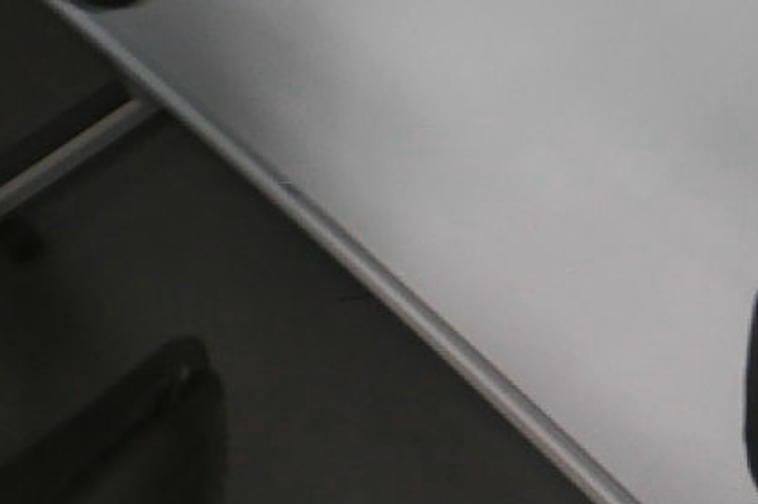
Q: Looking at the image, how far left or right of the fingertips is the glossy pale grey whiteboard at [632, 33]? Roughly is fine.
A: right: 6 cm
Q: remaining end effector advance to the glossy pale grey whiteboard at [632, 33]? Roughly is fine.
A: 24 cm
